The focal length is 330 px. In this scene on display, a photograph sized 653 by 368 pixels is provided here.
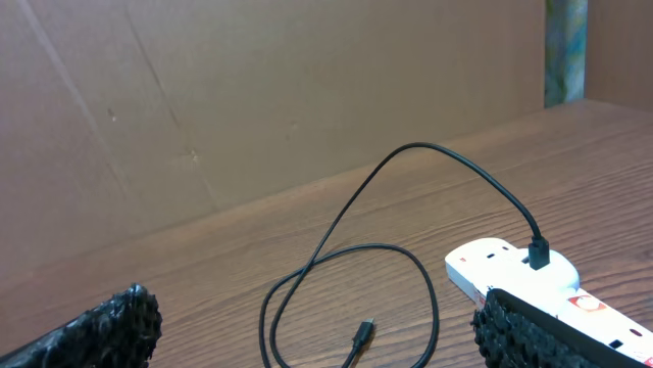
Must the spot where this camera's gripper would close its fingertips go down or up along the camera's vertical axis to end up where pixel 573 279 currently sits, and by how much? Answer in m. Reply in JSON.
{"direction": "down", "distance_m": 0.036}

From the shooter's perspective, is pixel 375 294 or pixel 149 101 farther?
pixel 149 101

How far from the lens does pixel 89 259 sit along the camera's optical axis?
620mm

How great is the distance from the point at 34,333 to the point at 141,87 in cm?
39.4

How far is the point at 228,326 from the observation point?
0.361 metres

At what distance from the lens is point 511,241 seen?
13.87 inches

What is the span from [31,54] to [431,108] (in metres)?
0.674

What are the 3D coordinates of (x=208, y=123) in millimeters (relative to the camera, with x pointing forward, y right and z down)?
(586, -203, -105)

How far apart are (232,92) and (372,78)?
247 millimetres

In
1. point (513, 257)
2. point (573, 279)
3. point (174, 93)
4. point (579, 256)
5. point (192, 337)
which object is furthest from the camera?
point (174, 93)

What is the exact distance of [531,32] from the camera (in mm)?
579

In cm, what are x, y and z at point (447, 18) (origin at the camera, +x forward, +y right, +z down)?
(55.8, 21.0, -27.7)

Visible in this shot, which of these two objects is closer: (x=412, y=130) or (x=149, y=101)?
(x=149, y=101)

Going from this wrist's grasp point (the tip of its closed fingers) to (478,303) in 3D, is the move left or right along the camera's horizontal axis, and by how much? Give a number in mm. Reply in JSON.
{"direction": "right", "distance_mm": 136}

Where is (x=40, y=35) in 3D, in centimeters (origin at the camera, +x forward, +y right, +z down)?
(51.4, -44.3, -23.0)

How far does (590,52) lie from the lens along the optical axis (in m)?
0.590

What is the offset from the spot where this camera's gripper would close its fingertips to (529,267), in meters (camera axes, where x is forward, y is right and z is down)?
(0.151, 0.154, 0.029)

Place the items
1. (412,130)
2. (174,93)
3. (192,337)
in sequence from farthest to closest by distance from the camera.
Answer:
1. (412,130)
2. (174,93)
3. (192,337)

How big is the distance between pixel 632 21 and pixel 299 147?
22.12 inches

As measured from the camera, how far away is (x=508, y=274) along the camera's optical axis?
25.3 cm

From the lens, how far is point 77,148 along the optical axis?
0.581 meters

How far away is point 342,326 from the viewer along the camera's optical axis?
319mm

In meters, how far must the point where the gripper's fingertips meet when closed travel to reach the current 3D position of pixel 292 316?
0.276

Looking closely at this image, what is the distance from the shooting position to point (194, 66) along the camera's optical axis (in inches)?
21.67

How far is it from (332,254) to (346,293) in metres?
0.071

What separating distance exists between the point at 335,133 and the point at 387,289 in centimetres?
34.0

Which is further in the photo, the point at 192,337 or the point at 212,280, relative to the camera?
the point at 212,280
